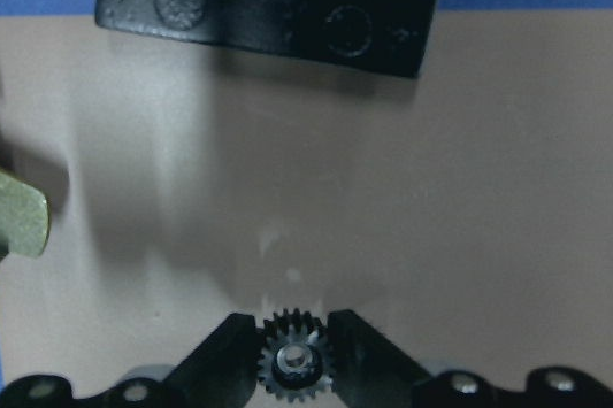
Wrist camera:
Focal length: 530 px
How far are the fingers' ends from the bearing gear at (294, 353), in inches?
Approximately 1.1 inches

